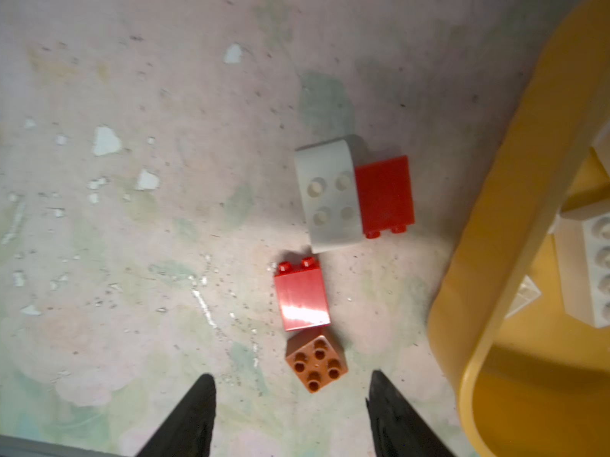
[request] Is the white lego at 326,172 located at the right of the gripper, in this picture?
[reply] yes
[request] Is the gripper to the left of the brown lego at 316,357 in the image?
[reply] yes
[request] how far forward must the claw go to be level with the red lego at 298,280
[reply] About 2.9 inches, forward only.
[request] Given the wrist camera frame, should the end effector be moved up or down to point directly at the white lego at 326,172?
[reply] Up, in its own frame.
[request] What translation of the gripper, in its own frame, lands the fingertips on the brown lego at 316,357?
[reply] In the end effector's own frame, reaching the brown lego at 316,357 takes a move of 0.8 inches to the right, 2.0 inches down and 2.1 inches forward.
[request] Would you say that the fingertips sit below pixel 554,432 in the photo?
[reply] No.
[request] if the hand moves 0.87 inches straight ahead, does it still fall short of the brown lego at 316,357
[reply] yes
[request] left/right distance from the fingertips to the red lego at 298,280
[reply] For the red lego at 298,280: 0.3 inches to the right.
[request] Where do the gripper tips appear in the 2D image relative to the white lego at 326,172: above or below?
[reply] In the 2D image, the gripper tips are below the white lego at 326,172.
